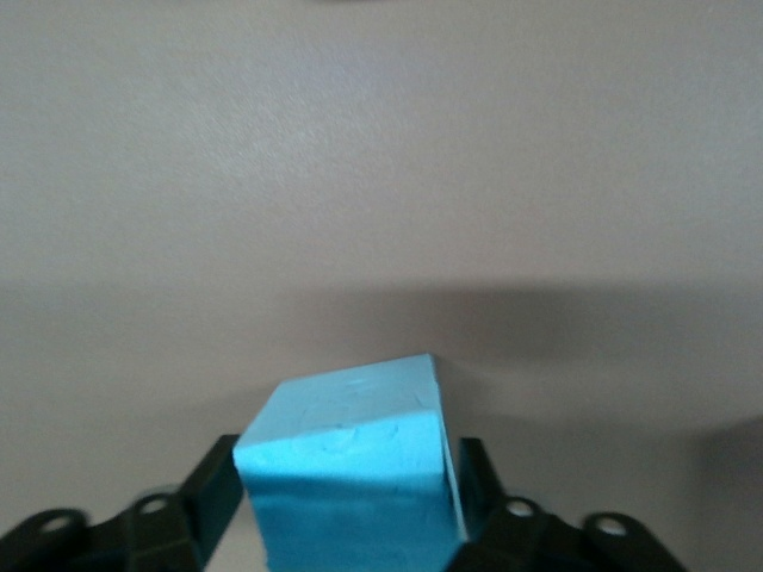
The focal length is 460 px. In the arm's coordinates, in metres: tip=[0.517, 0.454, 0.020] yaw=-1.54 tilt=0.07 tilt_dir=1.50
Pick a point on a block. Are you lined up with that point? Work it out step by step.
Block: pixel (342, 458)
Where the gripper would land: (354, 455)
Offset right in the picture ≈ 0.000 m
Offset up in the picture ≈ 0.014 m
Picture right, in the arm's axes = (cos(yaw), sin(yaw)) = (cos(-1.54), sin(-1.54)) = (0.031, -1.000)
Picture up, in the arm's axes = (-sin(yaw), cos(yaw)) = (1.000, 0.031)
Move = offset right × picture right + offset up × picture up = 0.000 × (0.031, -1.000) + 0.014 × (1.000, 0.031) = (0.014, 0.000) m
Target = tip + move = (0.517, 0.454) + (0.014, 0.000) = (0.531, 0.454) m
Length of the move = √(0.014² + 0.000²) = 0.014 m
Lined up (within 0.02 m)? 0.014 < 0.02, so yes
